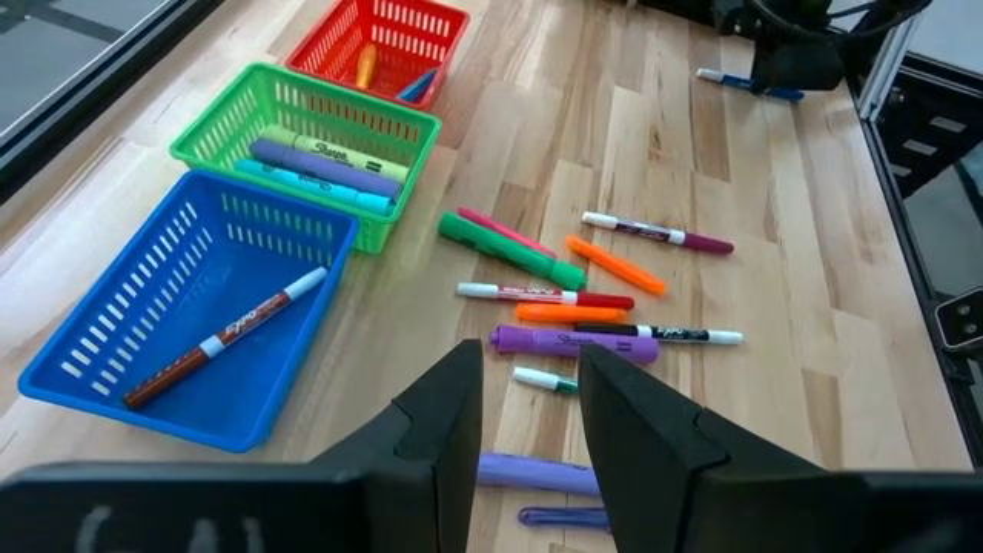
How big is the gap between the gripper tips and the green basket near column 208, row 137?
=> about 33.3 cm
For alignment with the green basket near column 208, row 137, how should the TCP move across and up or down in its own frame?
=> 20.9 cm left / 3.2 cm up
